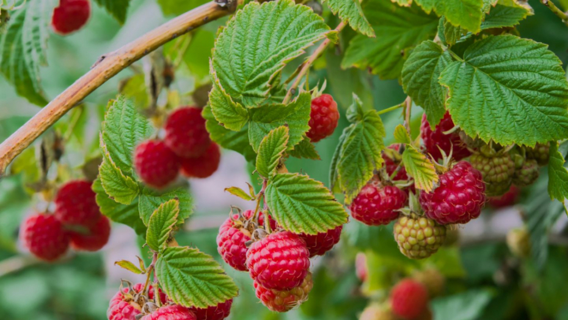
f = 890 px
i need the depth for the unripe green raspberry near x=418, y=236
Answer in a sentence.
The camera is separated from the unripe green raspberry near x=418, y=236 by 0.292 metres.
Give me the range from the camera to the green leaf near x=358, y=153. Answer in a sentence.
The green leaf near x=358, y=153 is at a depth of 0.292 metres.
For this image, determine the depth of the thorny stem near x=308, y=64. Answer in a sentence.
The estimated depth of the thorny stem near x=308, y=64 from the camera is 0.287 metres.
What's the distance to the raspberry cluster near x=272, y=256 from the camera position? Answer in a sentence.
The image puts the raspberry cluster near x=272, y=256 at a depth of 0.256 metres.
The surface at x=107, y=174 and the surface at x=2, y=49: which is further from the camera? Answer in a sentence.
Between the surface at x=2, y=49 and the surface at x=107, y=174, the one that lies farther from the camera is the surface at x=2, y=49.
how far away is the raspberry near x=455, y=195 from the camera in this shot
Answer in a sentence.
Seen from the camera, the raspberry near x=455, y=195 lies at a depth of 0.281 metres.
